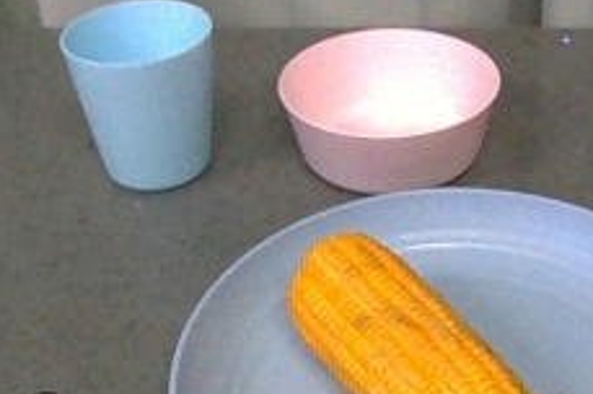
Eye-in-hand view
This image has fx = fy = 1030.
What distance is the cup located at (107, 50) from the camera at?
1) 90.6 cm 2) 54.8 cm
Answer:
2
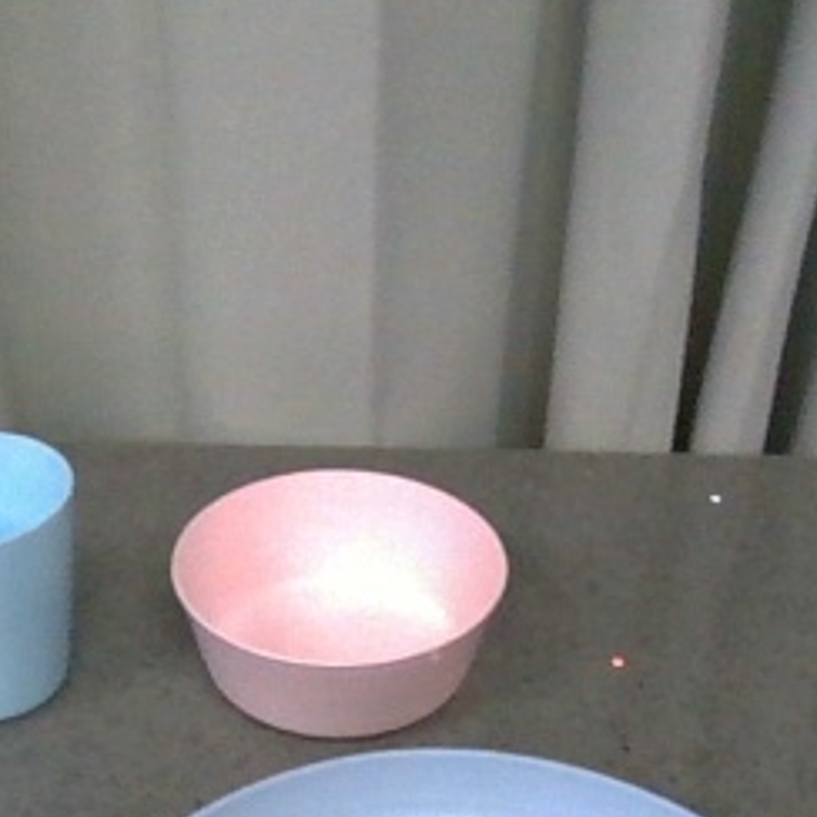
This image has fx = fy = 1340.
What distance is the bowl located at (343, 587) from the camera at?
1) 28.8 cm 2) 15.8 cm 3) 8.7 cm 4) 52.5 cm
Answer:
4
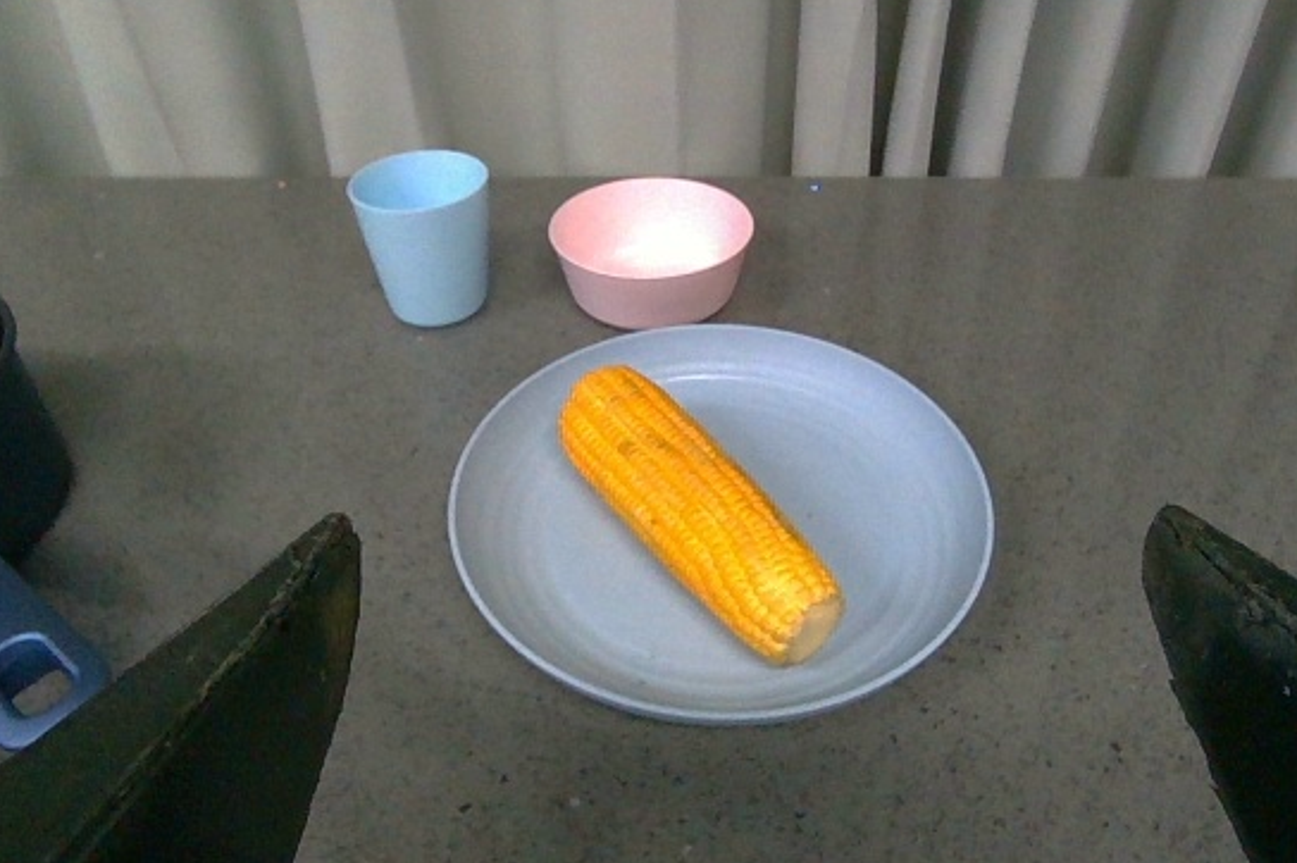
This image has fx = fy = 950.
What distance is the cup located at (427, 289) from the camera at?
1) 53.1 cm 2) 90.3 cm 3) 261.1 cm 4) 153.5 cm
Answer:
1
